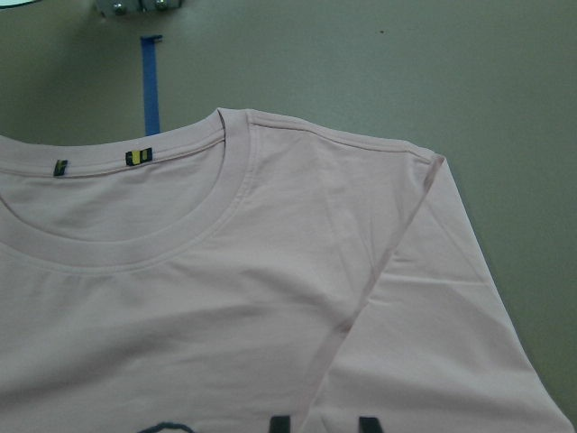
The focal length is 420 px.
> Which has the larger depth value, the spot at (458, 278) or the spot at (115, 96)?
spot at (115, 96)
> What distance separates the spot at (346, 41) from the camera (inches)? Number only.
13.2
> Please tell me the depth of the spot at (517, 163) as seen from the camera. In inches, please. Number only.
11.2
> Is the spot at (423, 382) less than 4 inches from the camera? Write 1 for yes and 0 for no.
0
> Tell me the distance from the camera to the spot at (467, 336). In inches, please. Number only.
9.1
> What's the distance to the spot at (100, 361) from the camera position (inches)? Number only.
8.7
> Kindly provide the distance between the spot at (115, 96) and the spot at (458, 278). In inches, please. Number only.
10.4
